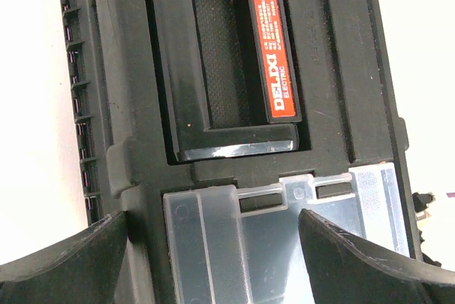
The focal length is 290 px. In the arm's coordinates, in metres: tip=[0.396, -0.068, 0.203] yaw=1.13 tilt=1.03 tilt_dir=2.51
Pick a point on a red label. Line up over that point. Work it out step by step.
Red label: at (280, 67)
Going straight down, the gripper lands at: (204, 218)
Error right in the picture ≈ 0.051 m
Error up in the picture ≈ 0.098 m
Picture right, in the arm's axes = (cos(yaw), sin(yaw)) = (cos(1.13), sin(1.13)) = (0.427, 0.904)
Picture up, in the arm's axes = (-sin(yaw), cos(yaw)) = (-0.904, 0.427)
Move = error right × picture right + error up × picture up = 0.051 × (0.427, 0.904) + 0.098 × (-0.904, 0.427) = (-0.067, 0.088) m
Goal = tip + move = (0.396, -0.068) + (-0.067, 0.088) = (0.329, 0.020) m
Length of the move = √((-0.067)² + 0.088²) = 0.111 m
Lined up already (within 0.02 m)? 0.111 ≥ 0.02, so no
